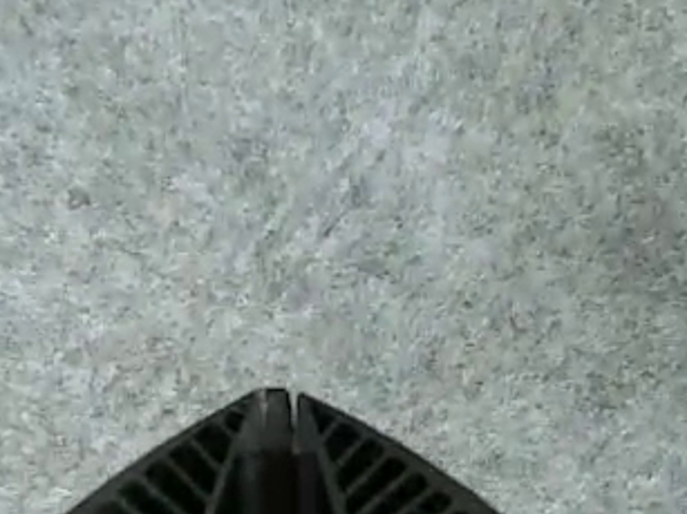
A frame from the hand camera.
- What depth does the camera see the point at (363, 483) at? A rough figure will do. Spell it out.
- one hundred thirteen millimetres
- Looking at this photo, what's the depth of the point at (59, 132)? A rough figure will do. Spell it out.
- one hundred ninety-seven millimetres
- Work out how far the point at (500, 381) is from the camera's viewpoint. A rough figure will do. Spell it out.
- two hundred sixteen millimetres
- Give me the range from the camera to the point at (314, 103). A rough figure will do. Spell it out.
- one hundred ninety-six millimetres
